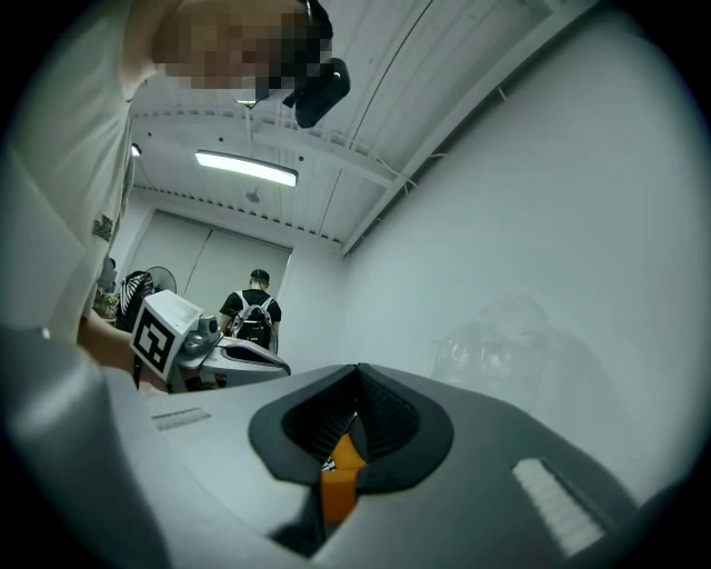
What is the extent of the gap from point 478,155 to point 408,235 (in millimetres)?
748

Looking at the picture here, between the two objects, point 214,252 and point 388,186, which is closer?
point 388,186

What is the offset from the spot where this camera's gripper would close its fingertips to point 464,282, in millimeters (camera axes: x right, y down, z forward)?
(485, -46, 587)

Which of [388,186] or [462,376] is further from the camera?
[388,186]

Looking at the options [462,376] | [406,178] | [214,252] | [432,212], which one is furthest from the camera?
[214,252]

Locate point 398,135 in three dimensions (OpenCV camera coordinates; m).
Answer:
(0.315, -1.186, 1.099)

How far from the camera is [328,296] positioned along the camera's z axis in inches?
108.52

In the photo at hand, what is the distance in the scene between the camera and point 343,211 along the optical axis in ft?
7.25

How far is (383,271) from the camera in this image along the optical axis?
1547 mm

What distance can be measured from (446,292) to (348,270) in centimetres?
217.8

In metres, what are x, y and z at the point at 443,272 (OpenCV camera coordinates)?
(0.446, -0.045, 0.838)

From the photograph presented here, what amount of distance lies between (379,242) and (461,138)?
1.25 meters

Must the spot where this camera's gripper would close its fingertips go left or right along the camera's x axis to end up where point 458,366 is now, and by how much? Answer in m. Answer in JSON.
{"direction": "right", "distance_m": 0.197}

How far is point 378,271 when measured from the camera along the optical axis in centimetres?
167.0

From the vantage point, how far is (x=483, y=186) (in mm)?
673

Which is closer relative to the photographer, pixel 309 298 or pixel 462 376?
pixel 462 376

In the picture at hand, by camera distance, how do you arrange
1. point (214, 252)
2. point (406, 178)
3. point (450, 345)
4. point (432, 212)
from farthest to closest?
point (214, 252) > point (406, 178) > point (432, 212) > point (450, 345)

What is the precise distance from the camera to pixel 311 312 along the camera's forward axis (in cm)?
258.9

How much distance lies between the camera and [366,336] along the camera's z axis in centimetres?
150.7

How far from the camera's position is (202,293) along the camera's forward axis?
224.1 centimetres

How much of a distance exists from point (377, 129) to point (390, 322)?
1.54 meters

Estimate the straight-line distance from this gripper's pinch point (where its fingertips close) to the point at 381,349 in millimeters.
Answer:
1187

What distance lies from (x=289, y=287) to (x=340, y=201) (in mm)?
1532

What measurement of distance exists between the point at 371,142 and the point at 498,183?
1114 millimetres

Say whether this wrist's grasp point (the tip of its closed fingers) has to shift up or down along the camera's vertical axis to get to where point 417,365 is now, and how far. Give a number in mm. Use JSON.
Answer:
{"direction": "down", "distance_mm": 391}

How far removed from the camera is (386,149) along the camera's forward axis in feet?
4.11

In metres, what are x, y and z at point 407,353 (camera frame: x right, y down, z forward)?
(0.278, 0.423, 0.919)
